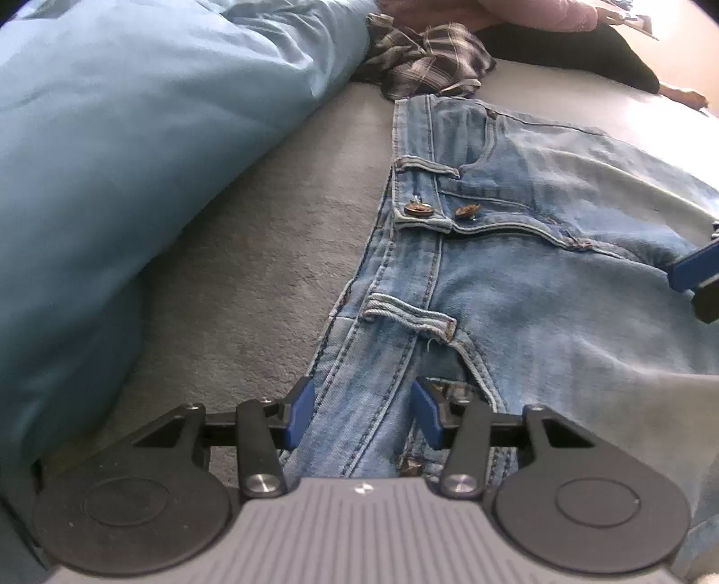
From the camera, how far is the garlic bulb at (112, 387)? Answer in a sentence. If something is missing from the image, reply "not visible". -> not visible
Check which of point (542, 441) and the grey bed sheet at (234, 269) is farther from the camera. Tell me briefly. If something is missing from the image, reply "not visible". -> Looks like the grey bed sheet at (234, 269).
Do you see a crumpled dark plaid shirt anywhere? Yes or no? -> Yes
